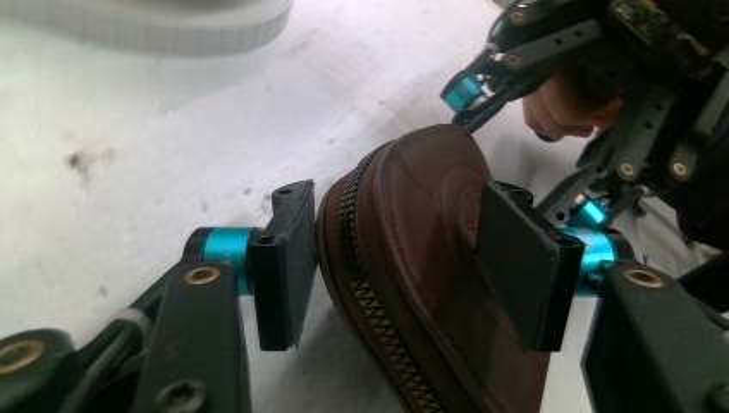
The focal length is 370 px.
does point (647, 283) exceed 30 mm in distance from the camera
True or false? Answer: True.
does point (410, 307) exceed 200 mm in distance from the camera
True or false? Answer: False.
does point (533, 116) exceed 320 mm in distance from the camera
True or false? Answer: False.
